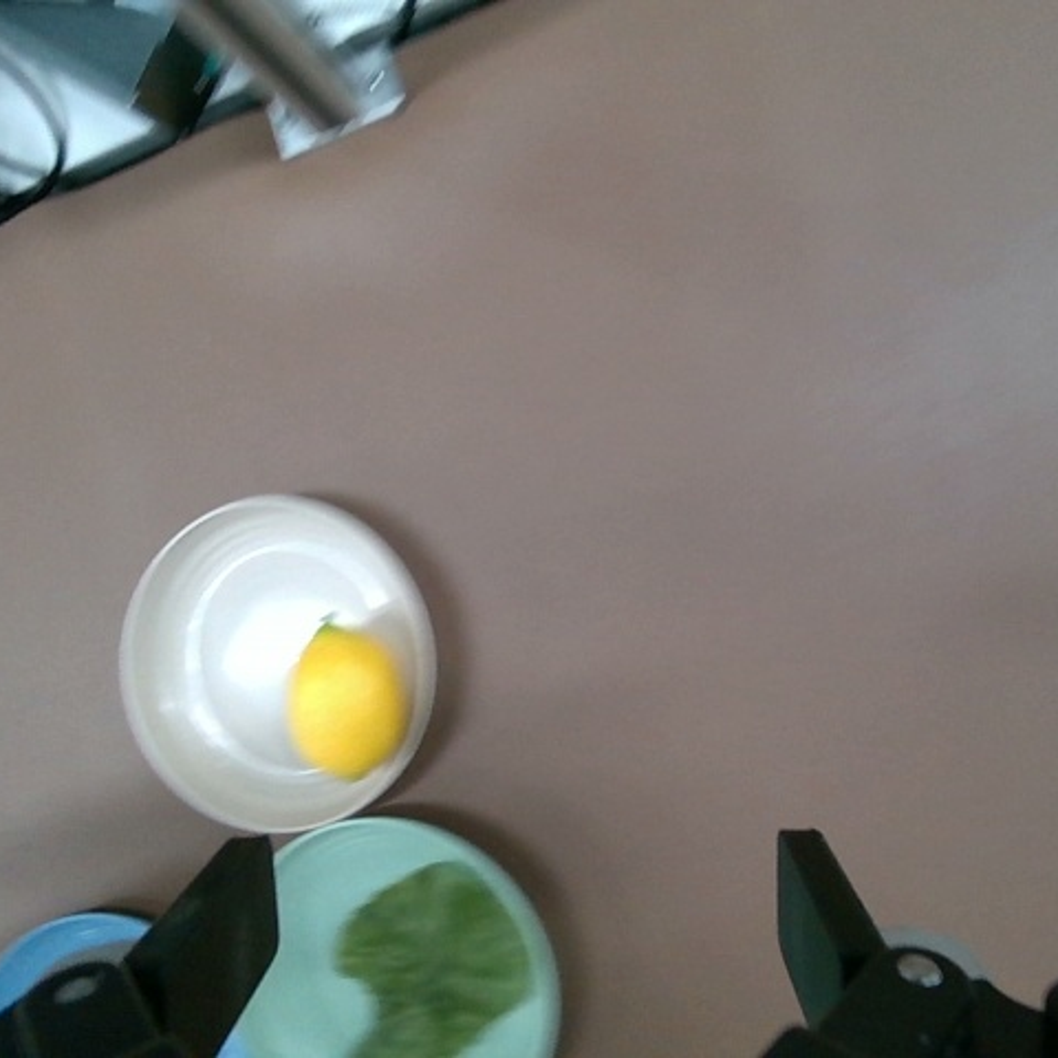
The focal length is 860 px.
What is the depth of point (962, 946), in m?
0.454
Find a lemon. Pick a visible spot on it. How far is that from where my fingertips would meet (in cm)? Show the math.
Where the fingertips would meet: pixel (530, 843), depth ≈ 16.4 cm
Lemon: pixel (349, 715), depth ≈ 45.4 cm
Ahead = object depth - fingertip depth = 45.4 - 16.4 = 29.0 cm
Right of the fingertips ≈ -11.6 cm
Down from the fingertips ≈ 3.8 cm
Total distance = √(ahead² + right² + down²) = √(29.0² + (-11.6)² + 3.8²) = 31.5 cm
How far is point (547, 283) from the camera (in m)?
0.497
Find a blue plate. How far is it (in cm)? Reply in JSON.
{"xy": [100, 935], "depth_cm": 53.5}
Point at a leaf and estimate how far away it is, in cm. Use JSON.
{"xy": [437, 948], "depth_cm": 50.1}
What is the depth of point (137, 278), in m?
0.548
